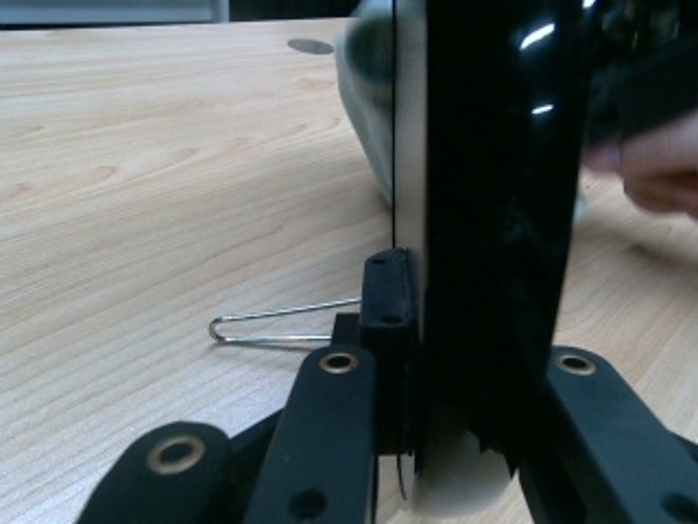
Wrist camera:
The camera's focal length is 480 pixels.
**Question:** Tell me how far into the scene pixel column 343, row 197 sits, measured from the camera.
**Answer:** 28.6 cm.

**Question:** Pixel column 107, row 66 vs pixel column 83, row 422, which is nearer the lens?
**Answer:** Pixel column 83, row 422.

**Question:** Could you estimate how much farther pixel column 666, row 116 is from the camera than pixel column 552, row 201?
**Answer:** 13.5 cm.

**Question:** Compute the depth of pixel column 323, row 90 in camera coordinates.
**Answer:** 40.9 cm.

